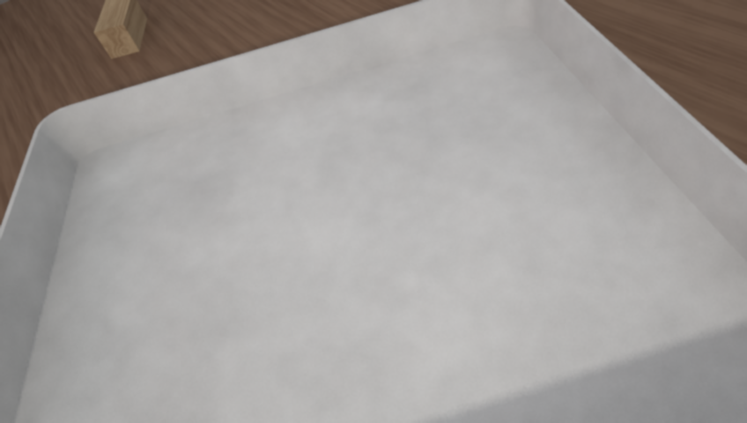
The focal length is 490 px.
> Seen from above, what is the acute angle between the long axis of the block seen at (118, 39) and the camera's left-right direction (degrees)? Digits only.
79
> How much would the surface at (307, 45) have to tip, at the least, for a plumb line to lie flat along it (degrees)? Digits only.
0
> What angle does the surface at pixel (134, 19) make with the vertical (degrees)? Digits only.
0
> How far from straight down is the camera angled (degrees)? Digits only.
41
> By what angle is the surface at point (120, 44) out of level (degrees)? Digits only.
90
